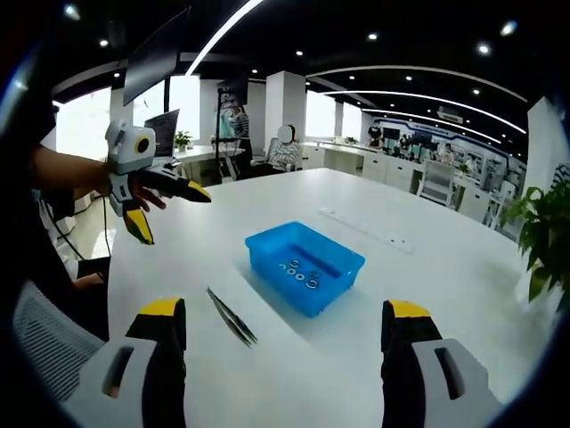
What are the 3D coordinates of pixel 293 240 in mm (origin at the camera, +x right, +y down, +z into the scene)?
(16, 45, 385)

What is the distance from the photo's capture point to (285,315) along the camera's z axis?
237 mm

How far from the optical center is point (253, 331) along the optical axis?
0.209m

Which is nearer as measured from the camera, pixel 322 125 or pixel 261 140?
pixel 261 140

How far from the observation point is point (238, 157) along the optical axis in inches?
93.14

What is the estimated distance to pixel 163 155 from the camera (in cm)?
70.5

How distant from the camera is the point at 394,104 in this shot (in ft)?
14.902

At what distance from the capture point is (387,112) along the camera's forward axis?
4859 millimetres

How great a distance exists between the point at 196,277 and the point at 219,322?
0.343 feet

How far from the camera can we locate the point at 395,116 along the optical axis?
15.593 ft

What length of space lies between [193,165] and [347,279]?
291.2cm

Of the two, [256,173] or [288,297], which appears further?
[256,173]

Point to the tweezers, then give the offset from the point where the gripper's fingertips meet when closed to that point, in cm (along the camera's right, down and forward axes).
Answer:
(232, 316), offset (-7.7, 7.3, 10.3)

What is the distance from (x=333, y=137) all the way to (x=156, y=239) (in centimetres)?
589.5

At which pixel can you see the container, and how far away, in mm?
(305,264), 338 mm

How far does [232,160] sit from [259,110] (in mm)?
2634

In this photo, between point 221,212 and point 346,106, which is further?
point 346,106

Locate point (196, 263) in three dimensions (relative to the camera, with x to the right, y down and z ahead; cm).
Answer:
(-16.8, 8.6, 32.2)

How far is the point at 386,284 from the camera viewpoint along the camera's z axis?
0.286m
